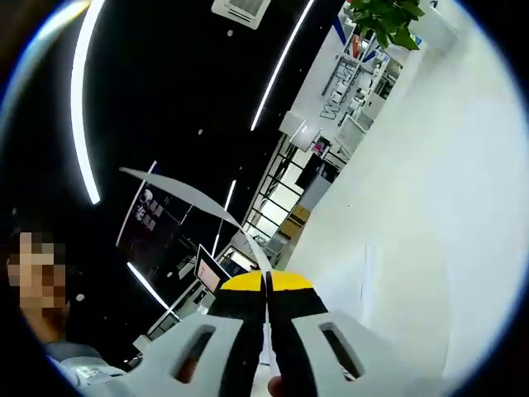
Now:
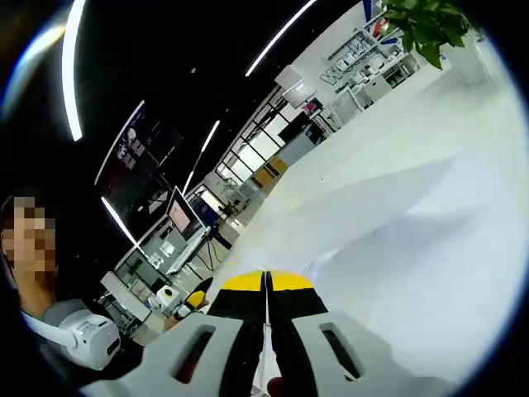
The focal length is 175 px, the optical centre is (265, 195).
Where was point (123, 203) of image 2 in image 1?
[147, 265]
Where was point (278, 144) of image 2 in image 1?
[297, 192]
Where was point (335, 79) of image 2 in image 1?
[335, 113]
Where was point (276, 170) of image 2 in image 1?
[301, 219]
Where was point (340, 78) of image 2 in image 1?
[339, 110]
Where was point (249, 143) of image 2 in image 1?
[269, 198]
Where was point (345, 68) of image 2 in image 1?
[339, 98]
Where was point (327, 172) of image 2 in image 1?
[352, 198]
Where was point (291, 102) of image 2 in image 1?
[300, 147]
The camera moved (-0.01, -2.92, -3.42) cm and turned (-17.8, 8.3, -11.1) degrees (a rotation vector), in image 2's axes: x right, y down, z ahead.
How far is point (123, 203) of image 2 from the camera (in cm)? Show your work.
Same point in image 1: (147, 265)
Lens distortion: too large to triangulate
Depth by eye ≈ 72.5 cm
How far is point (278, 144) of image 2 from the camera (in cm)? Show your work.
Same point in image 1: (297, 192)
Lens distortion: small
Corrected for the turn = (297, 192) rotated by (17.8, -8.3, 11.1) degrees = (278, 140)
Shift in y = 140 − 144 = -4 px, too small to triangulate
Depth by eye ≈ 583.3 cm
